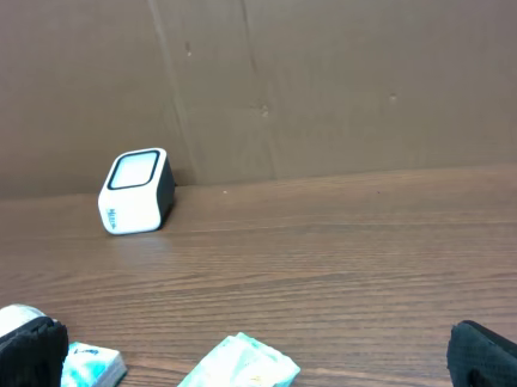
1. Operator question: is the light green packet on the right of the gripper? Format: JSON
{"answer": false}
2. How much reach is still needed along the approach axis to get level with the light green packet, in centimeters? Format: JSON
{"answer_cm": 11.6}
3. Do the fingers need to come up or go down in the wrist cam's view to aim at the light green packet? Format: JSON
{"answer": "down"}
